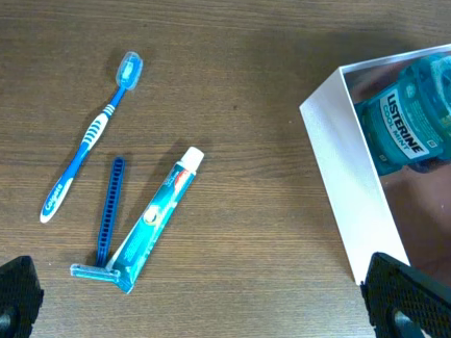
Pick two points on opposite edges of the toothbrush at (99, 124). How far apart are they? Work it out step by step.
True size ≈ 18.1 cm
Edge pixels: (47, 220), (138, 56)
Size in pixels = √((138 - 47)² + (220 - 56)²) = 188 px
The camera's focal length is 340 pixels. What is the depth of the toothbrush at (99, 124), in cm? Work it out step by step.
Depth = focal length · true size / size in pixels = 340 · 18.1 / 188 = 32.7 cm
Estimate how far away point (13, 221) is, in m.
0.317
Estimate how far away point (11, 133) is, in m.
0.336
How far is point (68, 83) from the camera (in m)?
0.353
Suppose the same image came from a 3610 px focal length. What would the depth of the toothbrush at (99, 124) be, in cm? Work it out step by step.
Depth = focal length · true size / size in pixels = 3610 · 18.1 / 188 = 347.6 cm
